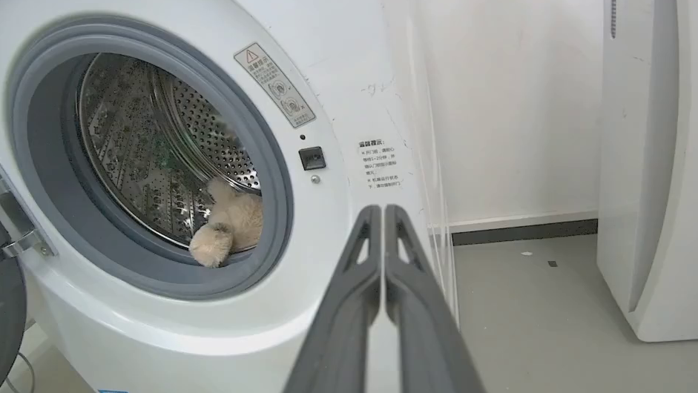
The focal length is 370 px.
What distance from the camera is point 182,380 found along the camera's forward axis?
0.561 meters

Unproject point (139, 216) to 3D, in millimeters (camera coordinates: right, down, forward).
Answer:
(-319, 31, 576)

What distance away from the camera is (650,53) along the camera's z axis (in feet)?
1.299

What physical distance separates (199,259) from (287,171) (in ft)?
0.797

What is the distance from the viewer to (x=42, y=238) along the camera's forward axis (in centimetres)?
49.5

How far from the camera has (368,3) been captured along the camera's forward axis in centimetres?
26.4

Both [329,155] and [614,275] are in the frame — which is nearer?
[329,155]

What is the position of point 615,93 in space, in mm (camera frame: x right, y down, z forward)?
(402, -156, 516)

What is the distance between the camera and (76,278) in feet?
1.730

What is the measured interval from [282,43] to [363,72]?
0.222 ft

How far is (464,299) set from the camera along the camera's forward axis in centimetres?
79.0

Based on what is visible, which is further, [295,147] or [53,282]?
[53,282]

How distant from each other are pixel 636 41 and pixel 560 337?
502 mm

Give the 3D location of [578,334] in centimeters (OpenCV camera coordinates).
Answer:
(41.7, 25.2, 63.0)

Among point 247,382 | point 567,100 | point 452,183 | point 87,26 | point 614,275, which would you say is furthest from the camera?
point 452,183

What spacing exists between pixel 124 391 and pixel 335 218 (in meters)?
0.520

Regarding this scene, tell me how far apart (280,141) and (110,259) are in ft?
1.030

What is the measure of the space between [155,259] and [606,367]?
0.724 m

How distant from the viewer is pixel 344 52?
284 mm

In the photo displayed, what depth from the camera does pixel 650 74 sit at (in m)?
0.406

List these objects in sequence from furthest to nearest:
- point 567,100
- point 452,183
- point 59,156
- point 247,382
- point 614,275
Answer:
point 452,183, point 567,100, point 614,275, point 247,382, point 59,156

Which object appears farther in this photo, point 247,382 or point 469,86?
point 469,86

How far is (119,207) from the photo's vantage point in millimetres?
561
